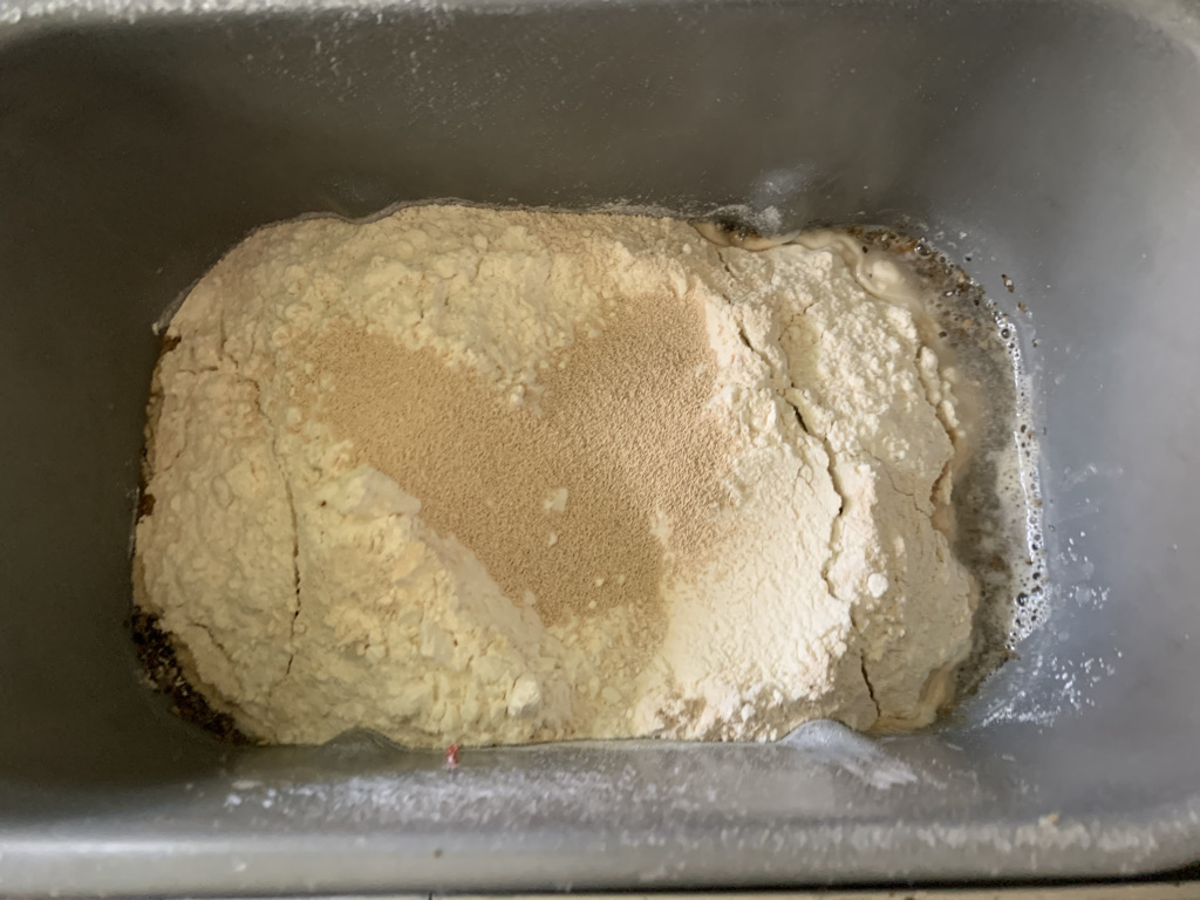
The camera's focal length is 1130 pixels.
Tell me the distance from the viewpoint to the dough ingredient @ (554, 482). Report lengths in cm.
about 21.1 cm

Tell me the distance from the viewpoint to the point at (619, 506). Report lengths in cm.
about 21.3 cm

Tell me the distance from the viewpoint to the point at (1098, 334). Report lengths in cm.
about 23.1 cm

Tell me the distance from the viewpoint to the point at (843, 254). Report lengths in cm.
about 24.9 cm

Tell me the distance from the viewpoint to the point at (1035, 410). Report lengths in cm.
about 24.3 cm

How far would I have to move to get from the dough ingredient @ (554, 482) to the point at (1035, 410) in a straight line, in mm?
about 108 mm

